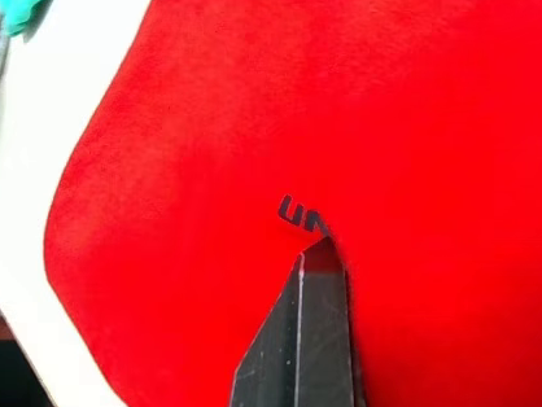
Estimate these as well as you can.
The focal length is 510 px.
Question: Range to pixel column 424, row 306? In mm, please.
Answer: 64 millimetres

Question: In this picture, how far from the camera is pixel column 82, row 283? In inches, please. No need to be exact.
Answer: 6 inches

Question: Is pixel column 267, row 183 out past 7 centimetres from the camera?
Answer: yep

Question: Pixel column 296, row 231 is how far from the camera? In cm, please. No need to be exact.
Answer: 10 centimetres

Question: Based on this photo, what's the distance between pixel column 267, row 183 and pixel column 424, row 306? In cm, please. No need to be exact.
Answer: 5 centimetres

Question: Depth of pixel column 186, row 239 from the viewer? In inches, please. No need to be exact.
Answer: 5 inches

